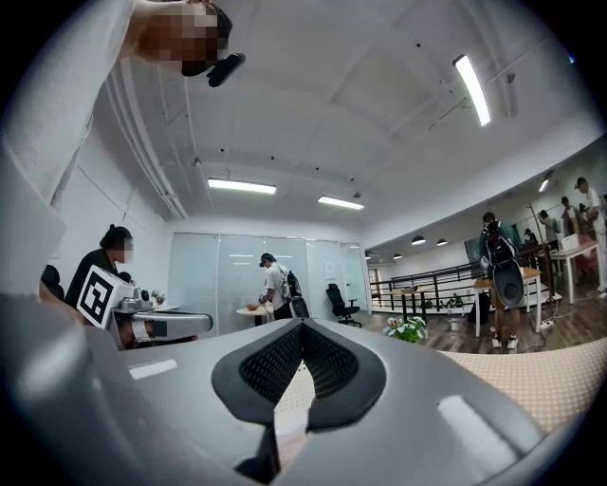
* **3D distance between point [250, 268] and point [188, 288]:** 141.5 centimeters
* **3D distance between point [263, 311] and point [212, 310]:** 124.0 centimeters
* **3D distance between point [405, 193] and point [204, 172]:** 483.8 centimeters
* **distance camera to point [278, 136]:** 225.1 centimeters
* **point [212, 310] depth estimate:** 249.6 centimeters
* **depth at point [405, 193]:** 313.5 centimeters
